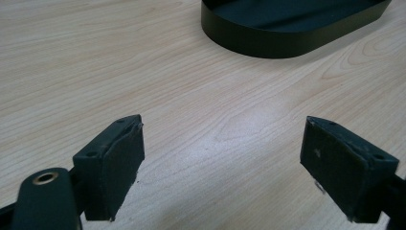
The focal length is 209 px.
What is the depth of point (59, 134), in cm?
15.3
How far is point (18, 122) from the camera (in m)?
0.16
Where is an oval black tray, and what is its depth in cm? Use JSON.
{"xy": [287, 40], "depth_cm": 20.5}
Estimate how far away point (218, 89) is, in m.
0.19
